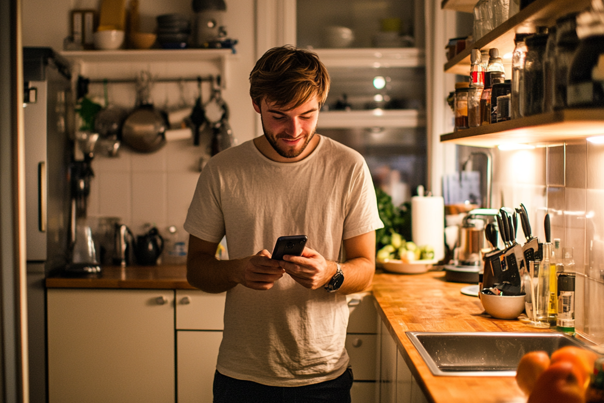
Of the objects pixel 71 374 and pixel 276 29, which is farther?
pixel 276 29

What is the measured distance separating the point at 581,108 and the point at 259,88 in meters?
0.71

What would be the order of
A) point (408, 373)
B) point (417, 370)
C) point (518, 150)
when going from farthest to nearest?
point (518, 150)
point (408, 373)
point (417, 370)

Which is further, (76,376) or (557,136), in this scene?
(76,376)

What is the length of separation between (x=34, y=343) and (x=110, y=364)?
350mm

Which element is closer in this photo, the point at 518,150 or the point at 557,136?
the point at 557,136

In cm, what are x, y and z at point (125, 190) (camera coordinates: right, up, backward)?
(-97, 6, -303)

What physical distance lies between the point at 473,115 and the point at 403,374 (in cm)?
81

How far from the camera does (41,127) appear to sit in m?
2.54

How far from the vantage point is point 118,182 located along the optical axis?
3.02m

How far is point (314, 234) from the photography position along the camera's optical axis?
57.6 inches

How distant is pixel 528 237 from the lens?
1738 millimetres

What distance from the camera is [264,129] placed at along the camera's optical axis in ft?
4.72

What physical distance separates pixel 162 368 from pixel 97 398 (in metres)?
0.33

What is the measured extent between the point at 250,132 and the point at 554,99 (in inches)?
80.4

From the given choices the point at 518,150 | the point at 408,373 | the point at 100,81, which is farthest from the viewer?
the point at 100,81

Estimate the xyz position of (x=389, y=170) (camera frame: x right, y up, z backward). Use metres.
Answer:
(0.49, 0.17, -3.14)

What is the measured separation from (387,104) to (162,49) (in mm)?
1265

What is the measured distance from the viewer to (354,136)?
10.3 ft

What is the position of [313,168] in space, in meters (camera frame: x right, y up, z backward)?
(0.03, 0.09, -1.48)

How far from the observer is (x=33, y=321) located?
8.01 feet

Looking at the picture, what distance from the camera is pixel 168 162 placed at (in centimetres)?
302

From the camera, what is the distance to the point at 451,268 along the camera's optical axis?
242 centimetres
